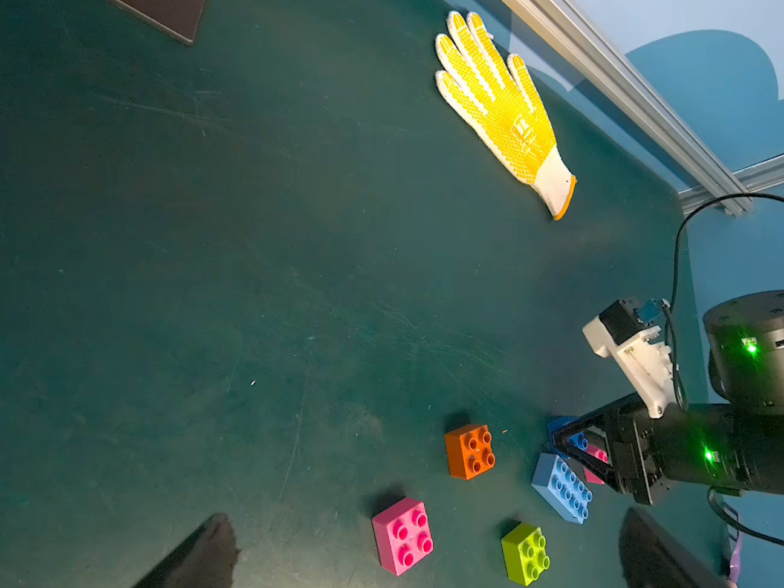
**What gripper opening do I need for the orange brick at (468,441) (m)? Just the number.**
0.035

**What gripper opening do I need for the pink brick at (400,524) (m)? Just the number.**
0.036

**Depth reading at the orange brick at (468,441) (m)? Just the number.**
0.306

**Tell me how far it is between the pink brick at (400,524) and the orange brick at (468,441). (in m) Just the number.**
0.074

